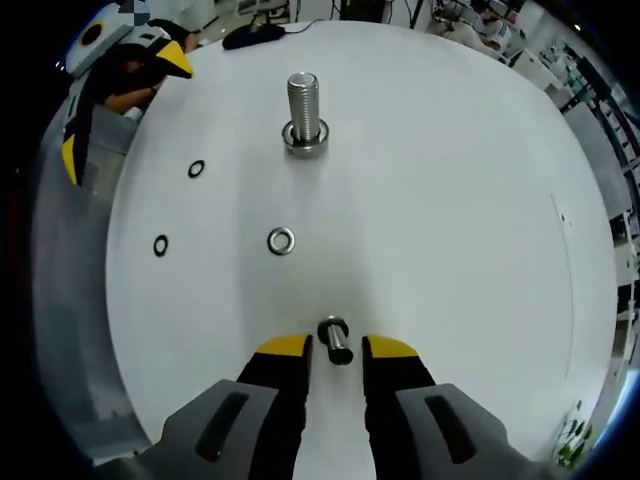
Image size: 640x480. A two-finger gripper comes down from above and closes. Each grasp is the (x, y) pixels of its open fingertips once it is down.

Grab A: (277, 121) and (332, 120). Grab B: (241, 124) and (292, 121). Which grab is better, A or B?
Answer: A

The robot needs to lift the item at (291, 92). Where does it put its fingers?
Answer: [[275, 117], [335, 115]]

